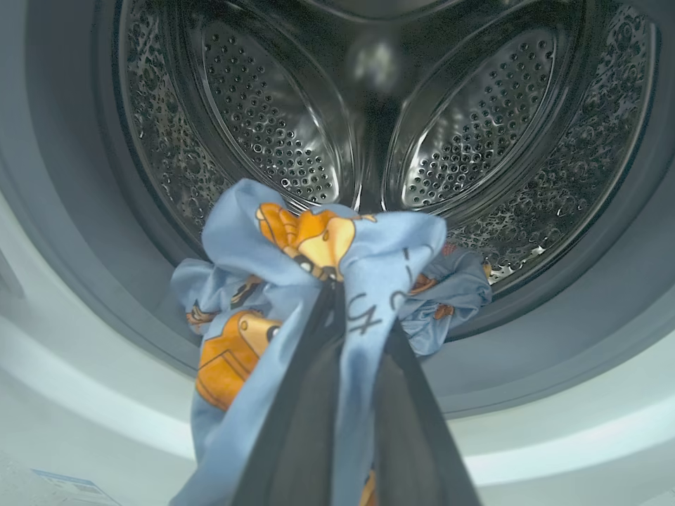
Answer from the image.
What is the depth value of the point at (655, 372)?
19 centimeters

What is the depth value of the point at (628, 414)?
22 centimeters

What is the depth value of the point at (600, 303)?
19 centimeters

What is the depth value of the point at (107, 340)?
22 centimeters

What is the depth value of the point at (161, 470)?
31 centimeters

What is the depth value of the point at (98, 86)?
16 centimeters

